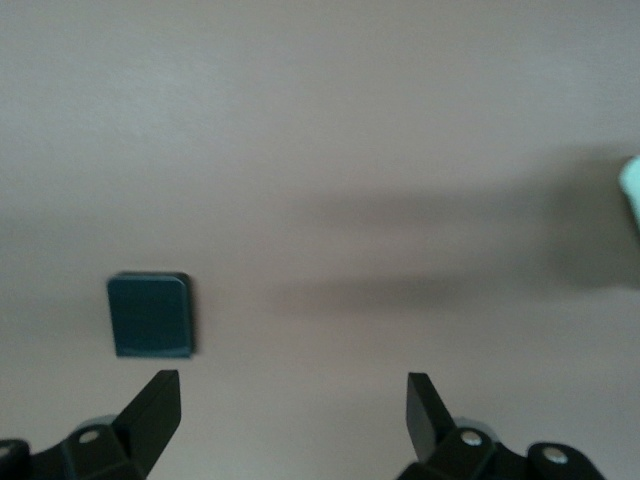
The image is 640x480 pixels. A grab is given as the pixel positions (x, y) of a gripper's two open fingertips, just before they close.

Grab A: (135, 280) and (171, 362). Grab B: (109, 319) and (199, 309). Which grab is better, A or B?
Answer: B

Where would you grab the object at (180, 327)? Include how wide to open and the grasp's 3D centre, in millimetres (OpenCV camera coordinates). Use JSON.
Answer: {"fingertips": [[106, 313], [200, 313]], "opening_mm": 90, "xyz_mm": [-161, 69, 368]}

